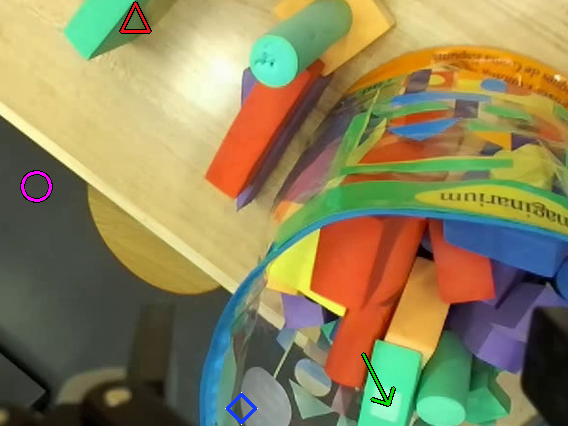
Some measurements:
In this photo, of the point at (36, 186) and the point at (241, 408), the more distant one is the point at (36, 186).
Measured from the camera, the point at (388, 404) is 565 millimeters away.
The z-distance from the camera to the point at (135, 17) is 665 millimeters.
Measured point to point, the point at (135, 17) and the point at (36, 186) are 1730 millimeters apart.
